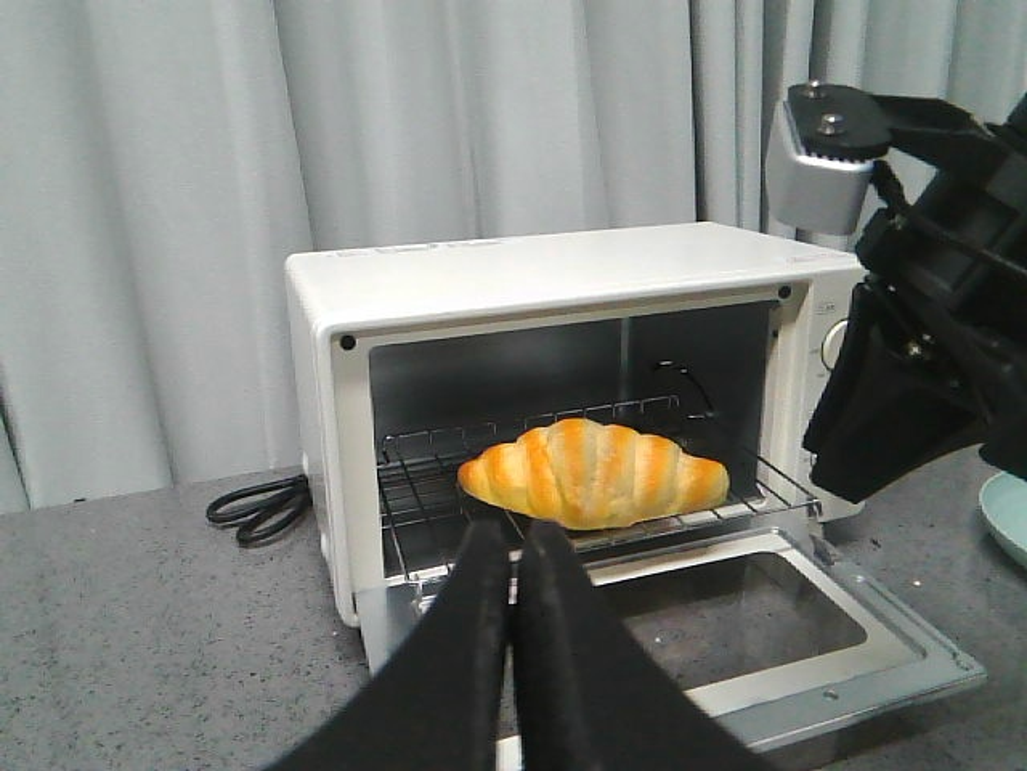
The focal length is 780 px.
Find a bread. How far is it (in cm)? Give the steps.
Location: (586, 474)
Edges: (481, 455), (722, 501)
Span in the image = sqrt((722 - 481)**2 + (501 - 455)**2) = 245 px
True span ~ 14.5 cm
Distance = focal length * true span / span in the image = 780 * 14.5 / 245 = 46.2 cm
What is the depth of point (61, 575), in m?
0.559
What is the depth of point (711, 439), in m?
0.577
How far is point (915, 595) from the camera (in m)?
0.498
